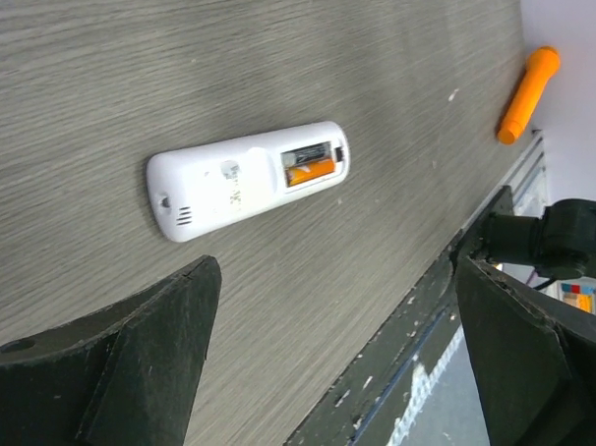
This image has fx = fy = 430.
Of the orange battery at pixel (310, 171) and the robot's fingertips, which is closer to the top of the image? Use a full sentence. The orange battery at pixel (310, 171) is nearer the top of the image than the robot's fingertips.
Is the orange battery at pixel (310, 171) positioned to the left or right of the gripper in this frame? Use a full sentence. The side of the gripper that the orange battery at pixel (310, 171) is on is the left.
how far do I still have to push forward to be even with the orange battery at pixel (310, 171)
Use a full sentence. The approach-axis offset between the TCP and the orange battery at pixel (310, 171) is 11.2 centimeters.
